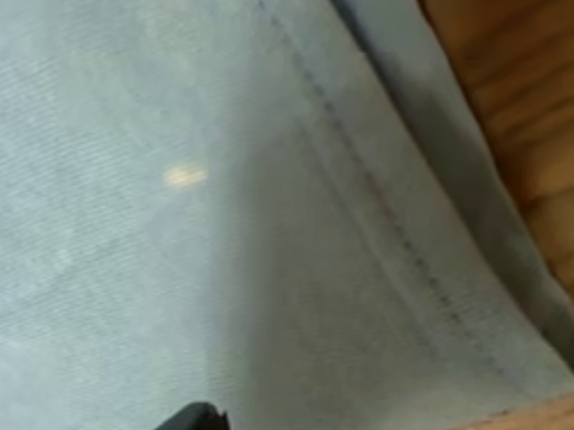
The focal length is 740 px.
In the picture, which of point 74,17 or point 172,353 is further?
point 172,353

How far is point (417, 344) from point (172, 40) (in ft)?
0.222

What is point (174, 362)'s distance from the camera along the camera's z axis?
5.85 inches

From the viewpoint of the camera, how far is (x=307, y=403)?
0.146m

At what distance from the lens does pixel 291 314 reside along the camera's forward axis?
138 mm

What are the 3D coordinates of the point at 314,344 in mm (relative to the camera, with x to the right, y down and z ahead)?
(6, 24, 140)

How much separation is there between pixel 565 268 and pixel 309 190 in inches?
1.80

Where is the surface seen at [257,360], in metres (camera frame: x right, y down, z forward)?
(-0.005, 0.027, 0.144)

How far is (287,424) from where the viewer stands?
14.9 centimetres

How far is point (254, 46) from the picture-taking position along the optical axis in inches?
4.67

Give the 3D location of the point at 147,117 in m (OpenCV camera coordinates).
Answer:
(-0.022, -0.016, 0.128)

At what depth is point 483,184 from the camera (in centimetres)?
11.9

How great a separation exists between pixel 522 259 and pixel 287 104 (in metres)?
0.048

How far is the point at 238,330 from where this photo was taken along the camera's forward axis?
0.142m

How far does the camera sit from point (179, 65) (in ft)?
0.403

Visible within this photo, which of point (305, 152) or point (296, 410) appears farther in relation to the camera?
point (296, 410)

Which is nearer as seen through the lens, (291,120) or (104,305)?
(291,120)

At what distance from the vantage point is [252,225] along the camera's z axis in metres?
0.132

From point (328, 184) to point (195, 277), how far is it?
0.103ft

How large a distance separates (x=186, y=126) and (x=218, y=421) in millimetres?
51

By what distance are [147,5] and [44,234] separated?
4.8cm
